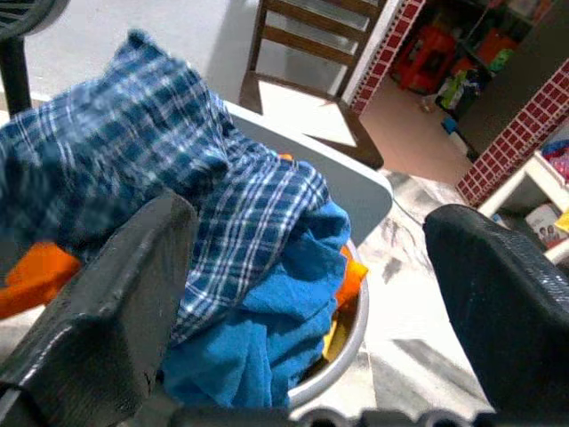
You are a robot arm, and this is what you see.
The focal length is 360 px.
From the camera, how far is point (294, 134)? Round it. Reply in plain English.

Point (294, 134) sits 51 cm from the camera.

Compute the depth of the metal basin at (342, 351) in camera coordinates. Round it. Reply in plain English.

By my estimate, the metal basin at (342, 351) is 36 cm from the camera.

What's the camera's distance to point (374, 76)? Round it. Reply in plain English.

The camera depth at point (374, 76) is 132 cm.

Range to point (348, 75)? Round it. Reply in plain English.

Point (348, 75) appears at a camera distance of 122 cm.

